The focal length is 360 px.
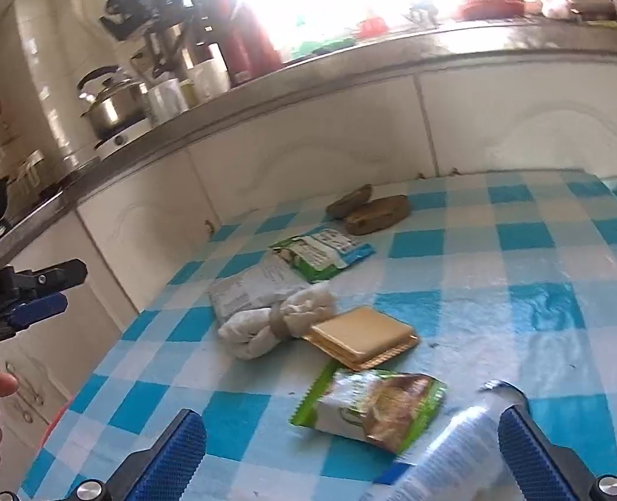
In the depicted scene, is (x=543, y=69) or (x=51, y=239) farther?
(x=51, y=239)

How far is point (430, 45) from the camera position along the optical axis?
404mm

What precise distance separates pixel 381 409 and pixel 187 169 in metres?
0.584

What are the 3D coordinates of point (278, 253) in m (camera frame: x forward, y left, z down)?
(0.429, 0.035, 0.003)

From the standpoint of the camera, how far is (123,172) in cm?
69.1

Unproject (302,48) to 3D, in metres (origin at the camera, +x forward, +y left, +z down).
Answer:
(0.960, 0.034, -0.603)

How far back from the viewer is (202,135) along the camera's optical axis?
599 mm

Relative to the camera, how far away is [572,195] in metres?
0.355

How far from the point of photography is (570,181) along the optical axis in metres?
0.388

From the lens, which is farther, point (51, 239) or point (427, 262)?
point (51, 239)

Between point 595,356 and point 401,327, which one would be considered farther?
point 401,327

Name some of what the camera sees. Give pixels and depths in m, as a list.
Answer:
- green snack wrapper (376,402): 0.188 m
- knotted white bag (269,321): 0.272 m
- crumpled plastic bottle (435,485): 0.113 m
- green-white packet (317,252): 0.389 m
- cracker pack (362,335): 0.238 m
- blue-checked table (558,297): 0.227 m

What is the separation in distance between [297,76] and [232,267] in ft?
0.923

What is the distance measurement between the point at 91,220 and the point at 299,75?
638 millimetres

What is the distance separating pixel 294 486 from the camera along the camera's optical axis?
17.3 centimetres

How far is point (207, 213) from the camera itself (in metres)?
0.685

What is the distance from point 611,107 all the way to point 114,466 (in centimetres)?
71.9

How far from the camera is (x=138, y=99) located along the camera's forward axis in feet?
3.006
